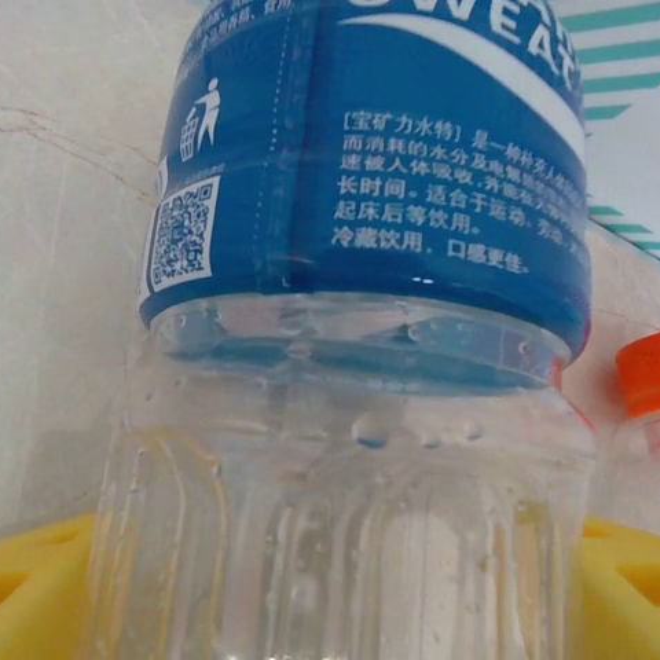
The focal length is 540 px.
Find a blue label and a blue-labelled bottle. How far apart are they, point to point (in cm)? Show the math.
Blue label: pixel (358, 145), depth ≈ 6.3 cm
Blue-labelled bottle: pixel (349, 470), depth ≈ 5.9 cm
Gap in the image plane ≈ 3.7 cm
Depth gap = 6.3 - 5.9 = 0.4 cm
Total distance = √(gap in the image plane² + depth gap²) = √(3.7² + 0.4²) = 3.7 cm
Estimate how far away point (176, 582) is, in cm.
6.1
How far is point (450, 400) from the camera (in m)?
0.063
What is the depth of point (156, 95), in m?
0.116
